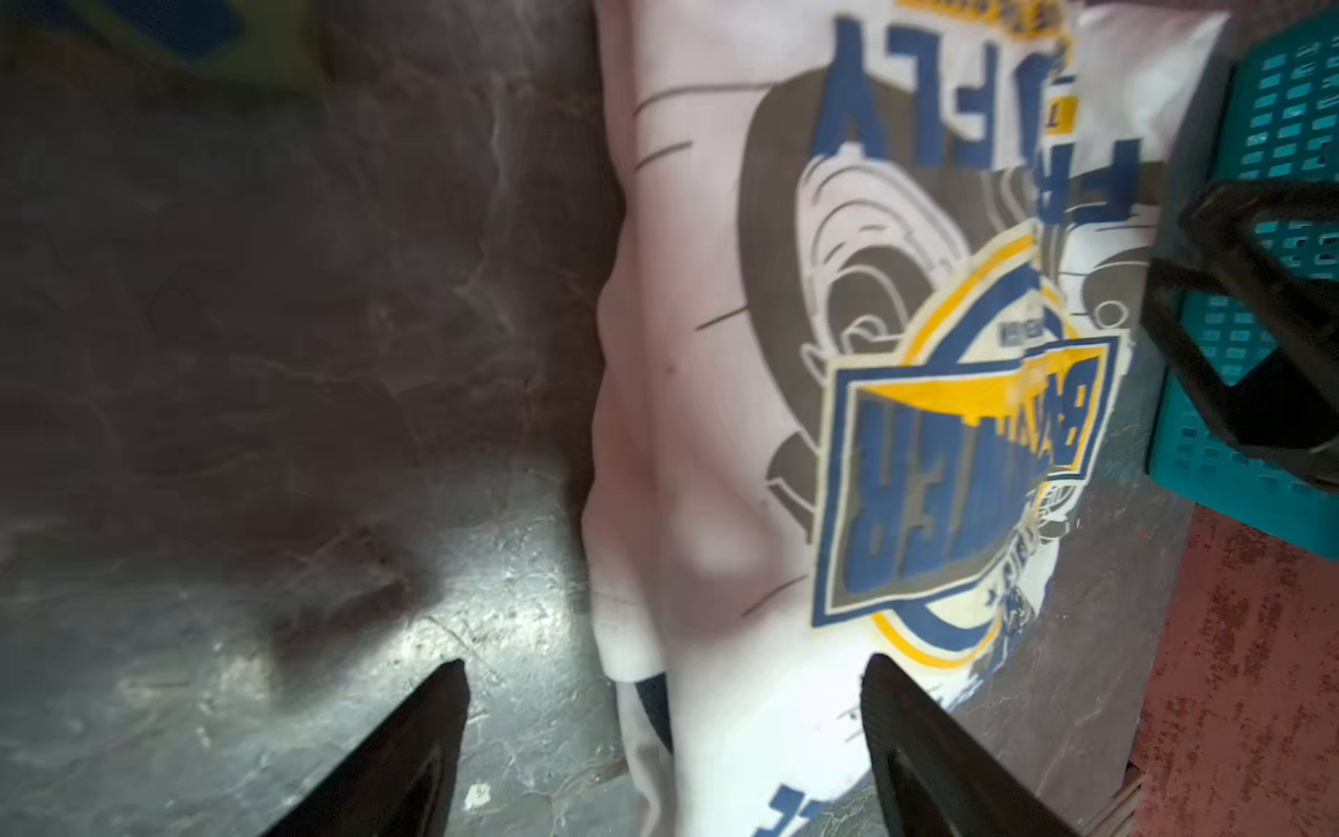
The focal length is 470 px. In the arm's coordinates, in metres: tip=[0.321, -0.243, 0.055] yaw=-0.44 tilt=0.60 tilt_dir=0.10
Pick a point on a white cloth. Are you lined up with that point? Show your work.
White cloth: at (867, 323)
Spot straight below the gripper: (601, 612)
Error right in the picture ≈ 0.048 m
Error up in the picture ≈ 0.068 m
Picture right, in the arm's axes = (cos(yaw), sin(yaw)) = (cos(-0.44), sin(-0.44)) = (0.905, -0.426)
Picture up, in the arm's axes = (-sin(yaw), cos(yaw)) = (0.426, 0.905)
Move = error right * picture right + error up * picture up = 0.048 * (0.905, -0.426) + 0.068 * (0.426, 0.905) = (0.072, 0.041) m
Target = tip + move = (0.321, -0.243) + (0.072, 0.041) = (0.393, -0.202) m
Distance to move = sqrt(0.072^2 + 0.041^2) = 0.083 m
Lined up (within 0.02 m)? 0.083 >= 0.02, so no
